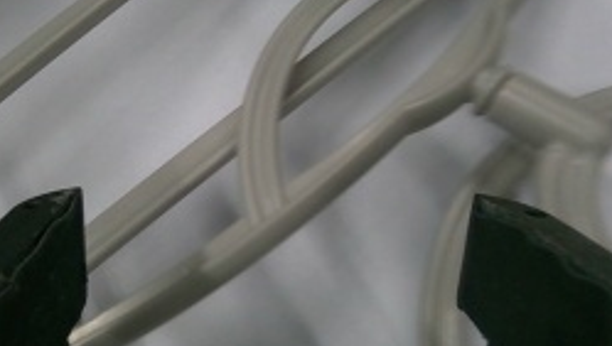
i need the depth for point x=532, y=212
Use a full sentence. Point x=532, y=212 sits 3.6 in from the camera.
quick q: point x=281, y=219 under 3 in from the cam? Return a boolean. false
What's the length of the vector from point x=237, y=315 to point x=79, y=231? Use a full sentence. Measured in 3D, the distance from point x=237, y=315 to point x=79, y=231 is 2.5 in.
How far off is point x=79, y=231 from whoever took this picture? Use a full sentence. Looking through the camera, point x=79, y=231 is about 3.3 in away.
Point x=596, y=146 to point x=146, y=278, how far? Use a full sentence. The distance from point x=596, y=146 to point x=146, y=278 is 4.4 in.
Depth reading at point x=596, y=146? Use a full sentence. In this image, the depth of point x=596, y=146 is roughly 4.7 in.
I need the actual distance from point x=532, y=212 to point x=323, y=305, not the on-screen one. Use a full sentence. Taking depth into account, point x=532, y=212 and point x=323, y=305 are 2.5 in apart.
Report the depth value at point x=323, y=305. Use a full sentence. The range from the camera to point x=323, y=305 is 5.4 in.
